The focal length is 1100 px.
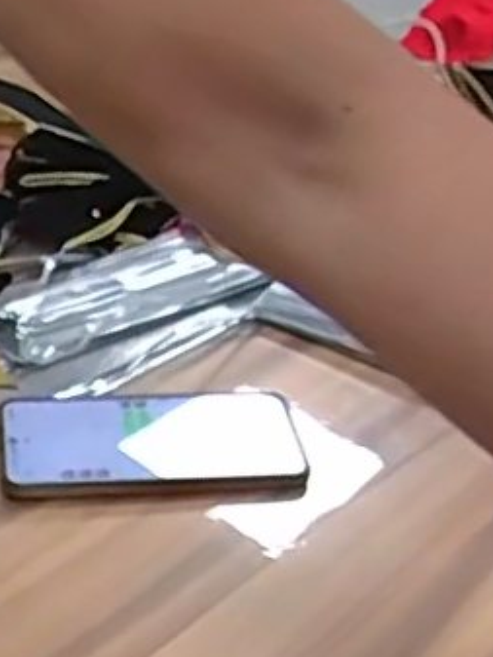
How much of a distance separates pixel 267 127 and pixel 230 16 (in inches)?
1.15

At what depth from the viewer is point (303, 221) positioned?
0.299 metres

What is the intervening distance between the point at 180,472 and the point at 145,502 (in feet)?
0.090

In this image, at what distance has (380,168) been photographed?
0.933 feet

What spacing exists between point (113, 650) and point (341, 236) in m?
0.280

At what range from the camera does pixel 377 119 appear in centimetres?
28.7

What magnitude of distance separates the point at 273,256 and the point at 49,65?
3.32 inches

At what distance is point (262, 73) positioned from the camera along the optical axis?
292 millimetres

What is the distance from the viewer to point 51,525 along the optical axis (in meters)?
0.541

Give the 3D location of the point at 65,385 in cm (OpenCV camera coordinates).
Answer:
(-11.0, 3.4, 65.8)

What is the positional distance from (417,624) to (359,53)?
12.59 inches

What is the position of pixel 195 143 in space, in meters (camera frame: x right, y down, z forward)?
(-0.014, -0.050, 0.306)

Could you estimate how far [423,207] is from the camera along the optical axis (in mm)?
282

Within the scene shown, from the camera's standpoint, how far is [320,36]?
0.294 meters

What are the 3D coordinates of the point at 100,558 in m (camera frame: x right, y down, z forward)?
(-0.073, 0.114, 0.532)

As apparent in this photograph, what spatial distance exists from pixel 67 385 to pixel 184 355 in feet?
0.254

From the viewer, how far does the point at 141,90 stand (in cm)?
30.5

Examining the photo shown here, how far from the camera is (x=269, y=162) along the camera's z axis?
30.0 cm
